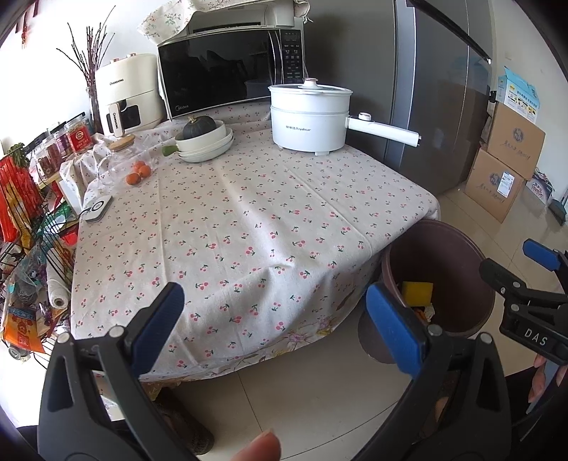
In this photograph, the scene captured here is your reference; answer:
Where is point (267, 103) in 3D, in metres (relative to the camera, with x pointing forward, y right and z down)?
(0.681, -0.024, -0.417)

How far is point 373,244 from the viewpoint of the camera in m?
0.305

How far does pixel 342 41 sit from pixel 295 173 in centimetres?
58.6

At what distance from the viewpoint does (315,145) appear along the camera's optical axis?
0.535 metres

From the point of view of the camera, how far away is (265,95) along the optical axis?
62.9 cm

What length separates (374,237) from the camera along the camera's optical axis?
1.021ft

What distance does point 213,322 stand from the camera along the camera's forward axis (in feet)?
0.812

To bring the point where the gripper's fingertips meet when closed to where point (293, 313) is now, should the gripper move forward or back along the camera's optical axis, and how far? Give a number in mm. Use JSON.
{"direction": "forward", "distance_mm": 148}

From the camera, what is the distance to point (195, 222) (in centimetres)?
38.4

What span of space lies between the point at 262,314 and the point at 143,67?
2.551 ft

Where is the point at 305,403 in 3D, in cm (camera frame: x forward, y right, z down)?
(37.2, 7.1, 41.7)

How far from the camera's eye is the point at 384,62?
0.457 meters

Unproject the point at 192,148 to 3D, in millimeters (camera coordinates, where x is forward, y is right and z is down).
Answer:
(526, -216, -199)

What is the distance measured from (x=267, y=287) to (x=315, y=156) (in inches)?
15.70

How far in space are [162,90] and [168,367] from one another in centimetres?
68.2

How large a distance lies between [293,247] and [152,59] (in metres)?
0.745

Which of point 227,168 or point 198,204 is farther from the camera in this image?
point 227,168

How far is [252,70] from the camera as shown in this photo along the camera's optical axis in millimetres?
553

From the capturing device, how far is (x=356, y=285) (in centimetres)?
39.7

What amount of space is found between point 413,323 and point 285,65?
0.738m

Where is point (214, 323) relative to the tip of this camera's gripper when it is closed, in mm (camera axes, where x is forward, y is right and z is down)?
(118, -76, 92)

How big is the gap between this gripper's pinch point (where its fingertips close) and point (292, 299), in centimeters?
16.1

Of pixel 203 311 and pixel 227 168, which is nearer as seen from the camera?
pixel 203 311

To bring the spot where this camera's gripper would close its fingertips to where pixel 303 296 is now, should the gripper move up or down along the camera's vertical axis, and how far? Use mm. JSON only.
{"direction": "down", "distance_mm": 62}

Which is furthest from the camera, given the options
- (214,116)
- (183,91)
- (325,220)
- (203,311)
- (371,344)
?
(214,116)

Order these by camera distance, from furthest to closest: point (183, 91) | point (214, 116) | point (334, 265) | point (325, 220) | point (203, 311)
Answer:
point (214, 116), point (183, 91), point (325, 220), point (334, 265), point (203, 311)

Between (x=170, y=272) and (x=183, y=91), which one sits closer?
(x=170, y=272)
